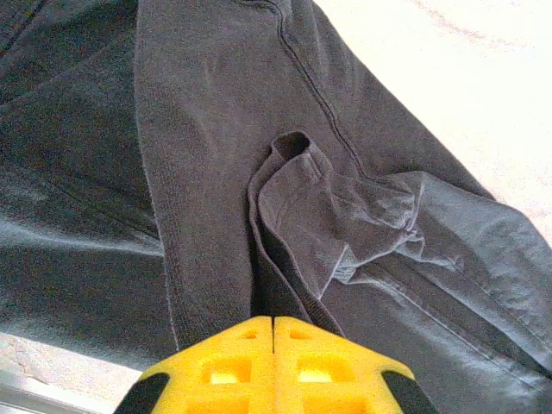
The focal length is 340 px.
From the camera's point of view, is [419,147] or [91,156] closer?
[91,156]

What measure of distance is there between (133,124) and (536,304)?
0.384 metres

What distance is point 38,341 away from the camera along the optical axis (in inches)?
6.71

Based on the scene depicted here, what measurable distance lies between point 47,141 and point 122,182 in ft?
0.132

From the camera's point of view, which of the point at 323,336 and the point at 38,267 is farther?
the point at 38,267

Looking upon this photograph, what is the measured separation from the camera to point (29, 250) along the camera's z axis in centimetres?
16.8

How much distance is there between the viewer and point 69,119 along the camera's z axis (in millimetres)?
176

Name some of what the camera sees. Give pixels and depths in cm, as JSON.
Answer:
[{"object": "t-shirt", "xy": [216, 129], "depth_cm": 17.1}]

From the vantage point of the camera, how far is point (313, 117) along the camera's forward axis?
0.225m

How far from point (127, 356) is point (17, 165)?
0.113 m

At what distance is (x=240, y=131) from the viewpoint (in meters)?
0.189

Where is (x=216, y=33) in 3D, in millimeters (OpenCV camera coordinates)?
(-30, -97, 187)

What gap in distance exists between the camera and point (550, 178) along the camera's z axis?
13.69 inches

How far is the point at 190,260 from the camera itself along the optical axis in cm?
12.1

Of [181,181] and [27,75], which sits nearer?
[181,181]

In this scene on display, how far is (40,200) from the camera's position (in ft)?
0.525

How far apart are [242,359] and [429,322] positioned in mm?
256

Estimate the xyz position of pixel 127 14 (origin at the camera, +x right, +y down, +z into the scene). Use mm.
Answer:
(-79, -106, 183)
